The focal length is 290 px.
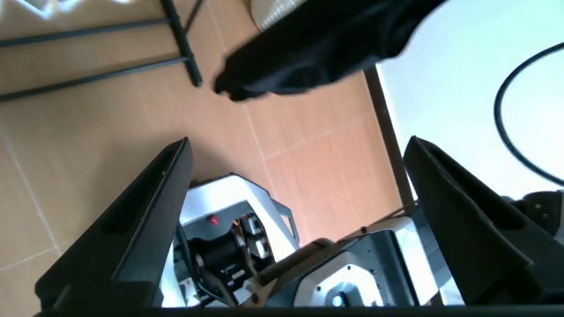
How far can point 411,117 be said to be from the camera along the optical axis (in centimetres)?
160.3

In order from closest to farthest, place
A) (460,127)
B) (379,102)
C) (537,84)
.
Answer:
(537,84) < (460,127) < (379,102)

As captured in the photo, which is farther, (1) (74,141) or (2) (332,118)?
(2) (332,118)

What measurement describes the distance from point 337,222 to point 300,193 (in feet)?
0.936

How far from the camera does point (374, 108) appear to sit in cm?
176.5

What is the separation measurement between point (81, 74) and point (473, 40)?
5.173 feet

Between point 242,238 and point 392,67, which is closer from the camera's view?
point 242,238

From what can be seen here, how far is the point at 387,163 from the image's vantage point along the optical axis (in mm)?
1780

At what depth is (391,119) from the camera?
1.703m

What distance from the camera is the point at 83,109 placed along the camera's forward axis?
1.023 meters

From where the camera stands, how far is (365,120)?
1717 mm

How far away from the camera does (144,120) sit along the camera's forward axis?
3.673 feet

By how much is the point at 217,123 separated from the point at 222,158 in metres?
0.156

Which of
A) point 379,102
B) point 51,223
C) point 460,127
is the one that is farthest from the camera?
point 379,102

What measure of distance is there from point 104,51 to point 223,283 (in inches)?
36.91

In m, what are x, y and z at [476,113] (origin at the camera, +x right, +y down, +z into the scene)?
(0.919, -0.210, 1.327)

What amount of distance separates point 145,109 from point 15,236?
0.584 metres

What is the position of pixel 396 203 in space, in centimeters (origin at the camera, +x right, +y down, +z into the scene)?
(73.0, 28.4, 178.6)

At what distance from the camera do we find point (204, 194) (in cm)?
96.3

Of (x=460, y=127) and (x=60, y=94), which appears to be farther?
(x=460, y=127)

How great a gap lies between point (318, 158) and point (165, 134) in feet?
2.506

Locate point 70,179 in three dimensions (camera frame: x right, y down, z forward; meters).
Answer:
(-0.719, 0.073, 0.994)

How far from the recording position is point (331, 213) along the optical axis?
153.4 cm
